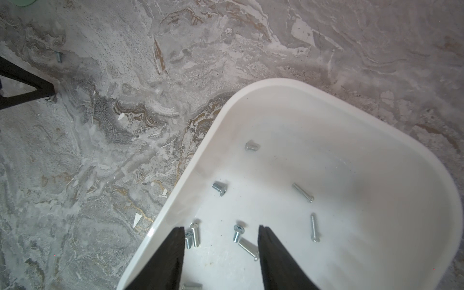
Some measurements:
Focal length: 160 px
How far to the left or right of where the gripper is pointing is the screw at pixel (315,238) in m? Leave out the unit. Use signs: + is right.
=> 0.094
Let me know the depth of the screw at pixel (315,238). Use m. Leave out the unit.
=> 0.166
